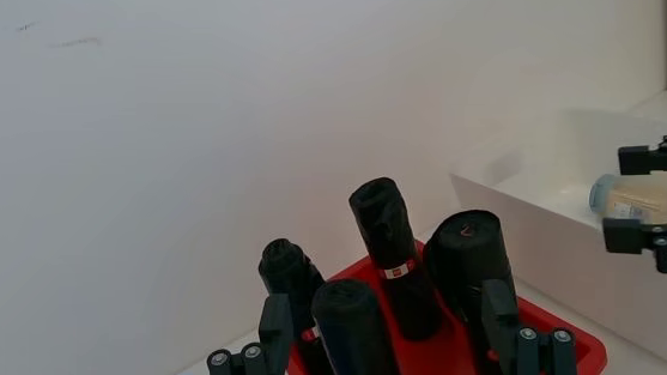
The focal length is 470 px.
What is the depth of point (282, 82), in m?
0.509
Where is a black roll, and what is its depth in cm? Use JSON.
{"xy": [377, 203], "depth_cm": 39.1}
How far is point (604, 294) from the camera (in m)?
0.381
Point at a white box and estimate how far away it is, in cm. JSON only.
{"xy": [534, 175], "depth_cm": 59.9}
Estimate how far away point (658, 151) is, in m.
0.298
